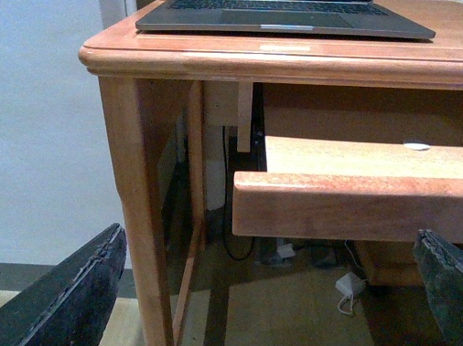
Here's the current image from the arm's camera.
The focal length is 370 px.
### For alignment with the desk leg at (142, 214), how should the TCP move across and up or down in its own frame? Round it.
Left by 12 cm; down by 19 cm.

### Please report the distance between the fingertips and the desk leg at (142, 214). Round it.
About 34 cm.

